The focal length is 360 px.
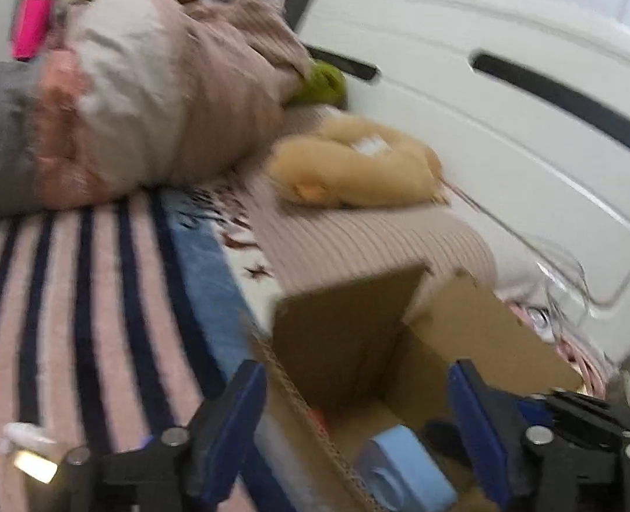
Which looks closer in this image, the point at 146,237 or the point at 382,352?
the point at 382,352

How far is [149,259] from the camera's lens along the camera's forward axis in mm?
469

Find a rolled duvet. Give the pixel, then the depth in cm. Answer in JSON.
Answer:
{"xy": [97, 111], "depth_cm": 42.0}

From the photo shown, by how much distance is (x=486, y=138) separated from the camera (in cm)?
65.7

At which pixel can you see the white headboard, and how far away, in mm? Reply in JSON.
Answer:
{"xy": [563, 111], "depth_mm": 512}

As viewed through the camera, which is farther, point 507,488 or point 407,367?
point 407,367

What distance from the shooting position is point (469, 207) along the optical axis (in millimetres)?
613

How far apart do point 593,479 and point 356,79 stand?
110.2 cm

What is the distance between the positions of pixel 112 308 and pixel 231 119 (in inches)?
14.19

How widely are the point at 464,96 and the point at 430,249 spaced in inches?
18.15

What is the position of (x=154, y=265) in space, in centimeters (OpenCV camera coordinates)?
(-22.3, 1.1, 46.0)

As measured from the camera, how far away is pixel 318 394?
0.988 feet

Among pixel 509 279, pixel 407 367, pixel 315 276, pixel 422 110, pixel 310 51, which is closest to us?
pixel 407 367

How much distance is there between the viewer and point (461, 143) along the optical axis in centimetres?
70.9

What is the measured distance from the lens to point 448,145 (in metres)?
0.738

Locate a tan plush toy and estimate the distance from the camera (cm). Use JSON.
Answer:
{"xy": [359, 164], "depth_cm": 52.6}

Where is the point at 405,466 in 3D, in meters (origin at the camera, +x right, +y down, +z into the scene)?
(0.060, 0.147, 0.213)

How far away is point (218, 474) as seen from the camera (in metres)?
0.073

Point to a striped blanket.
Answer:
[39,315]

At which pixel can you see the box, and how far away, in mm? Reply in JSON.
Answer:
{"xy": [348, 344], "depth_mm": 276}

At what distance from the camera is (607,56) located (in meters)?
0.416

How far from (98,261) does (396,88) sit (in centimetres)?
79.9
